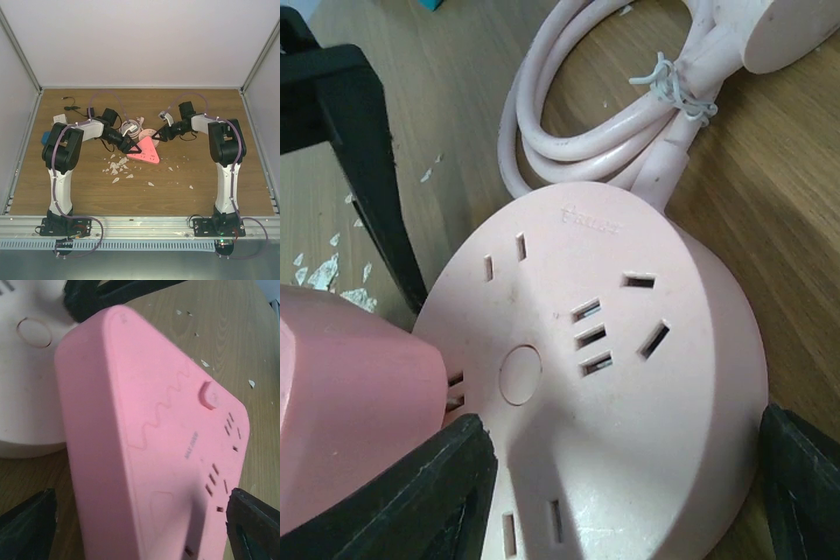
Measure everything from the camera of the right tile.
- From the gripper's perspective, how far above or below its aim is the disc located at (599,385), in millimeters?
- 13 millimetres up.
- lateral delta fingertips to the disc located at (599,385)
Use millimeters.
- 6 millimetres to the left.
